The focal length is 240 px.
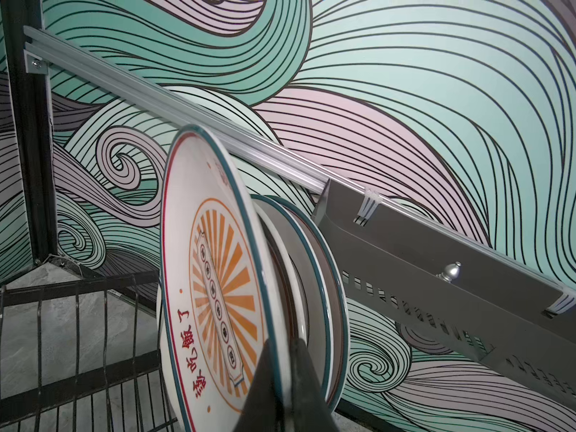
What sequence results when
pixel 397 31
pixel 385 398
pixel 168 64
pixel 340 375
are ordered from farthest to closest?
pixel 385 398, pixel 168 64, pixel 397 31, pixel 340 375

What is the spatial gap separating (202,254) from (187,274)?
2.9 cm

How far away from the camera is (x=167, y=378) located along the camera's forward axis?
0.198m

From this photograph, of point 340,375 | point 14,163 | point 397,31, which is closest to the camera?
point 340,375

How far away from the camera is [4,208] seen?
1.379 feet

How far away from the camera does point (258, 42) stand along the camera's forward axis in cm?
30.8

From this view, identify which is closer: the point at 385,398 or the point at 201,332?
the point at 201,332

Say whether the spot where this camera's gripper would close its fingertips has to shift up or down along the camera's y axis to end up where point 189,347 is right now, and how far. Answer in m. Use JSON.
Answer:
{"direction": "down", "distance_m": 0.052}

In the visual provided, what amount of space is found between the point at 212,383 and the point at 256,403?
14.5cm

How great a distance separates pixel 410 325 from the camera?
23.8 cm

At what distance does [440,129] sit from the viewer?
30.5 centimetres

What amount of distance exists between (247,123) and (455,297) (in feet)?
1.016

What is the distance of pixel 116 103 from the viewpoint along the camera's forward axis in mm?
374

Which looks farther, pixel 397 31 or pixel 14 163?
pixel 14 163

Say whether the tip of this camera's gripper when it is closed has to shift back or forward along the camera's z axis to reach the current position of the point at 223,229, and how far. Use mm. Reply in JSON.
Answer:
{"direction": "forward", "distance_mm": 69}

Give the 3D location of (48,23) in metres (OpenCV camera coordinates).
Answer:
(-0.351, -0.263, 0.341)

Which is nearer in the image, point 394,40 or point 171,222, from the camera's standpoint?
point 171,222

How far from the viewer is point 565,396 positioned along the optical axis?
0.760ft

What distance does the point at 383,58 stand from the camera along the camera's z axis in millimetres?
289

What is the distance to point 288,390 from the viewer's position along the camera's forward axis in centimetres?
7.0

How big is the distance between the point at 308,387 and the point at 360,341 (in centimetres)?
44.9

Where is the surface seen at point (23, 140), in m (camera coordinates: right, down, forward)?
(-0.450, -0.120, 0.396)

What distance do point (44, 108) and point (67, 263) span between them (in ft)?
0.990

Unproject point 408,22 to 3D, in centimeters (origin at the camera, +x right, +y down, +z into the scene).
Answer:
(13.3, -20.1, 27.2)

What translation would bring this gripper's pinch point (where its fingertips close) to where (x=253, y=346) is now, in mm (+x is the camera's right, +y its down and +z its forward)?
(-17, 19, 42)

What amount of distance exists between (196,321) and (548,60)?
0.423 m

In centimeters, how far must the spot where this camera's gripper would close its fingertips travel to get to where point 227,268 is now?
8.5
